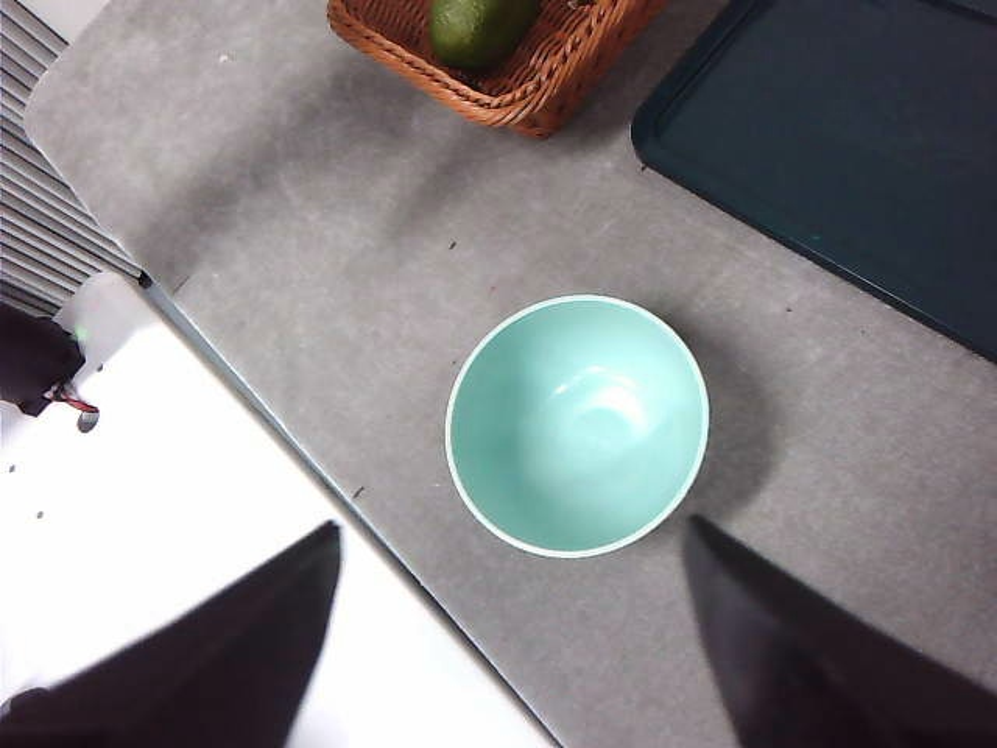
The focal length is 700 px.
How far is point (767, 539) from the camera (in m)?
0.32
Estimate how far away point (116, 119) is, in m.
0.60
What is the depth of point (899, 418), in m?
0.32
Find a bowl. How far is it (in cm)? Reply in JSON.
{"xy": [577, 426], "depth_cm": 36.5}
